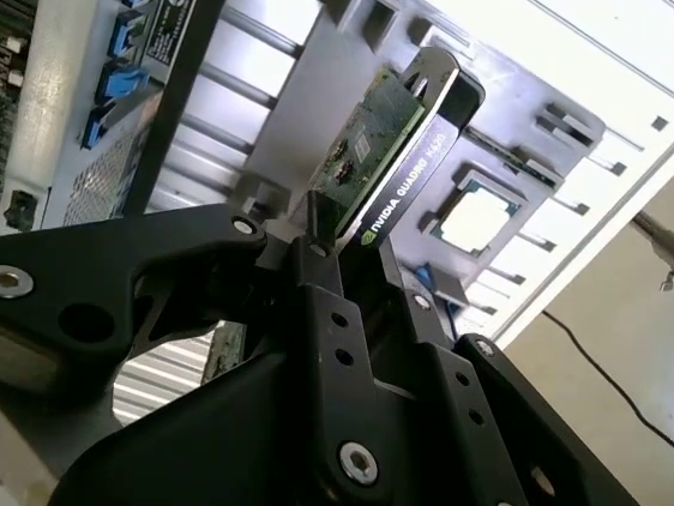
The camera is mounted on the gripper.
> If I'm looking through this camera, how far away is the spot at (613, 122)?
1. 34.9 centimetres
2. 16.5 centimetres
1
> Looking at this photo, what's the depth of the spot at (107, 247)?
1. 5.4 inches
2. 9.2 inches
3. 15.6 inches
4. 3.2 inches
4
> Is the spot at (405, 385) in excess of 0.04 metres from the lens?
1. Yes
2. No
1
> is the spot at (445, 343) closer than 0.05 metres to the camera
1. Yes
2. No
2
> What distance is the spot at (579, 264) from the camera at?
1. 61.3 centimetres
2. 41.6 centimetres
2
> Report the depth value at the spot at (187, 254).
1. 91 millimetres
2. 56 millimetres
1
